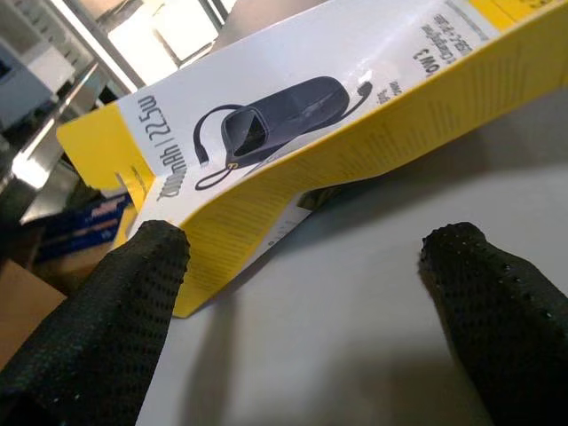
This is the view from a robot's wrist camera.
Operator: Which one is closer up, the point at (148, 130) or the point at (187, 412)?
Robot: The point at (187, 412) is closer.
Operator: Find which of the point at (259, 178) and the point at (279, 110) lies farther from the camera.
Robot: The point at (279, 110) lies farther out.
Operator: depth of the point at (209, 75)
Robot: Roughly 160 mm.
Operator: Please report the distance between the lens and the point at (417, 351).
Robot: The camera is 99 mm from the point at (417, 351).
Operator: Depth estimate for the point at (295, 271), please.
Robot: 136 mm, roughly.
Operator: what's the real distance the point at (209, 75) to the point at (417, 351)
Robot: 136 mm
